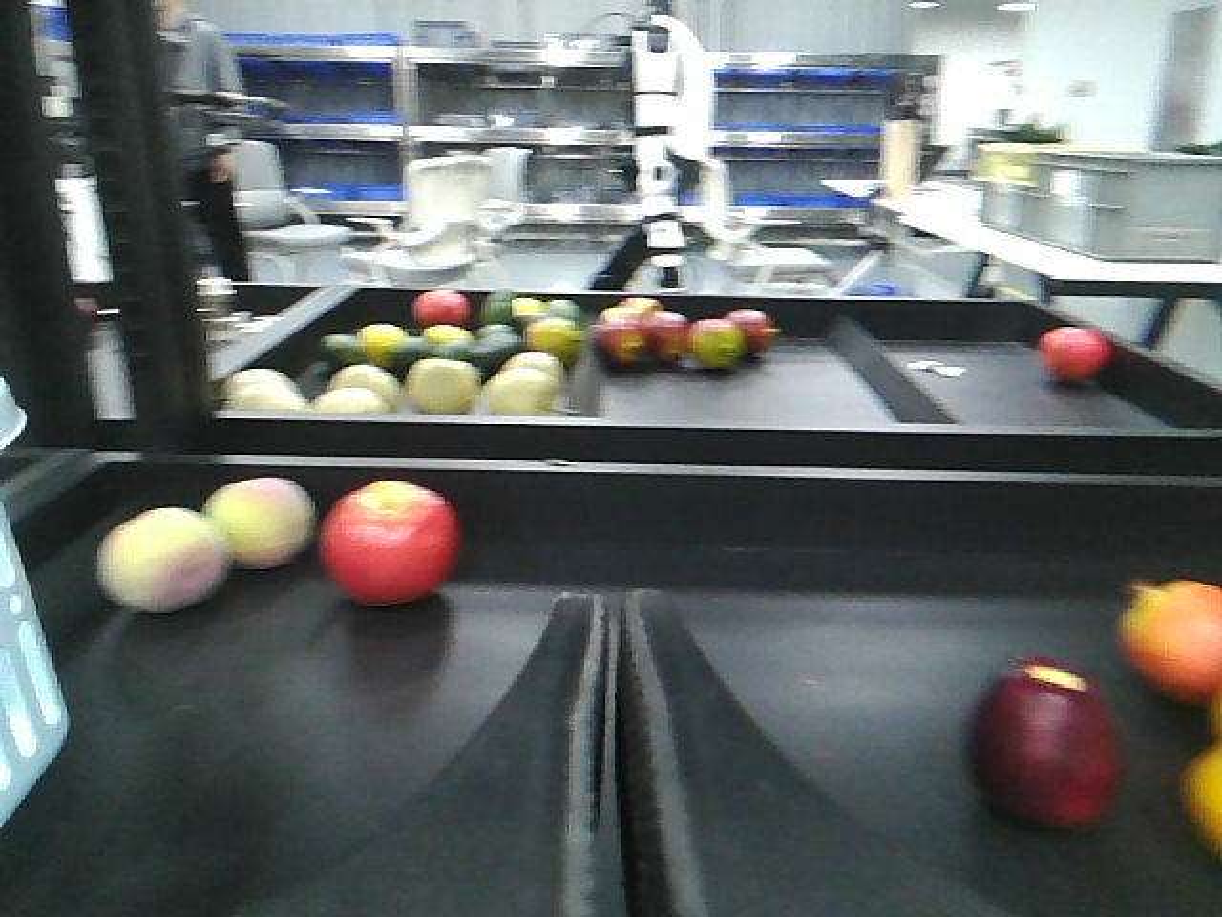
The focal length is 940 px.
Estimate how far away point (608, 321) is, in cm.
141.4
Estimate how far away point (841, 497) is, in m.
0.833
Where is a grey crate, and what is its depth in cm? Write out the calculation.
Pixel: (1114, 205)
Opposite edges: (1127, 258), (1129, 154)
Span in the image = √((1129 - 1127)² + (258 - 154)²) = 104 px
Physical span ≈ 22.7 cm
Distance = focal length · physical span / span in the image = 940 · 22.7 / 104 = 205.2 cm
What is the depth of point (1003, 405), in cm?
126.2
